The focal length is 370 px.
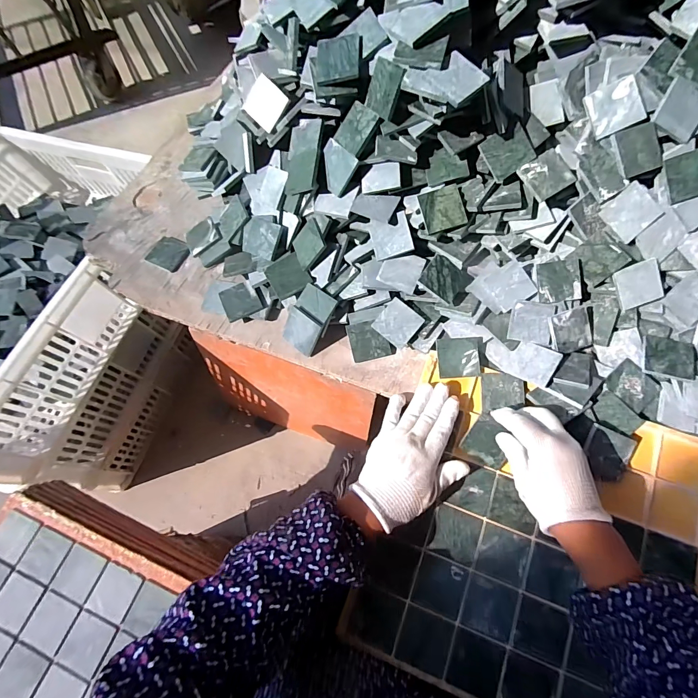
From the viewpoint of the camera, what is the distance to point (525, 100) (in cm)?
41.7

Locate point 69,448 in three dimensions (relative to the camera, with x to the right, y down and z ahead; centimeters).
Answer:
(-49.3, 17.6, 68.8)

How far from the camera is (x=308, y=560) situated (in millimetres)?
329

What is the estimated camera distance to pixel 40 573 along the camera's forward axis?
0.447 metres

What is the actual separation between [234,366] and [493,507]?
548mm

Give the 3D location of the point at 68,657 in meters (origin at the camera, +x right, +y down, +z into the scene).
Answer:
(-0.299, 0.329, 0.419)

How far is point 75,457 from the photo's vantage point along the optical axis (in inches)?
27.86

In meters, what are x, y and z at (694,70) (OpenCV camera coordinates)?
(0.360, -0.290, 0.362)

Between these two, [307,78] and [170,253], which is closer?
[307,78]

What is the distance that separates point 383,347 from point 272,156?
30.8cm

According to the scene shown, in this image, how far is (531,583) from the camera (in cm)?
37.8

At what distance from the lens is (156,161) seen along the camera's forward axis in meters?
0.647

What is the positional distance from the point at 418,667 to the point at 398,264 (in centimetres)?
43.5

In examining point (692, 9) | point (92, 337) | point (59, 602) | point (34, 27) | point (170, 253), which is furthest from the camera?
point (34, 27)

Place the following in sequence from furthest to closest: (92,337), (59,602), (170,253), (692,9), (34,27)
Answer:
1. (34,27)
2. (92,337)
3. (170,253)
4. (59,602)
5. (692,9)

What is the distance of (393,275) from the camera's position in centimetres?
46.2

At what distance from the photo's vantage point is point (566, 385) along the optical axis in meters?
0.409

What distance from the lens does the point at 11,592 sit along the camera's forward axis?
444 mm

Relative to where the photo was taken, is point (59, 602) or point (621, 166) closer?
point (621, 166)

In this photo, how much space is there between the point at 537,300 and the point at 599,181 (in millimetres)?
146

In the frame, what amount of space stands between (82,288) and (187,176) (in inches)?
9.87

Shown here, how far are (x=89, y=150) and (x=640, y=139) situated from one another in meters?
0.903

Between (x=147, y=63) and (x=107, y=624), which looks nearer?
(x=107, y=624)
